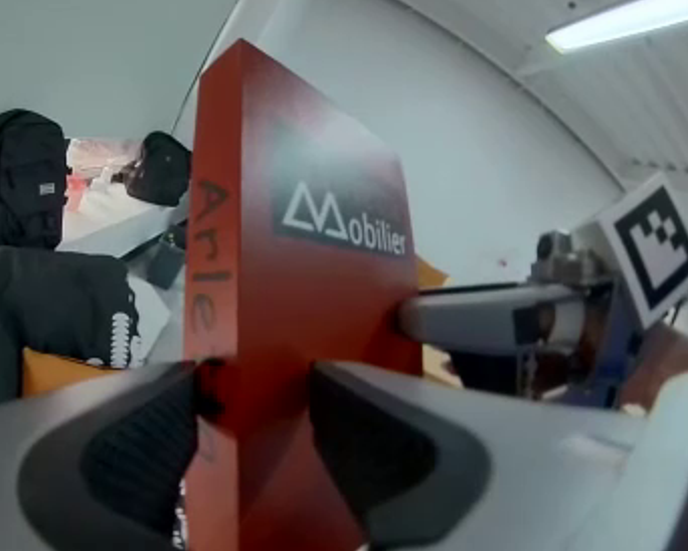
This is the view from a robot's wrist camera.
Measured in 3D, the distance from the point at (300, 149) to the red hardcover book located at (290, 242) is 1.6 in.
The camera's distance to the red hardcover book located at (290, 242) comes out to 4.3 in.
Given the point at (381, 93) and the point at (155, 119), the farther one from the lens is the point at (381, 93).
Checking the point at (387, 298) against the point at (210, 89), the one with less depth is the point at (210, 89).
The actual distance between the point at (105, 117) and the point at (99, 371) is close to 39.7 in.
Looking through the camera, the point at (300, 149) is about 4.5 in away.
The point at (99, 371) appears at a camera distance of 22.4 in.
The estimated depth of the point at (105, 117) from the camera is 33.7 in.
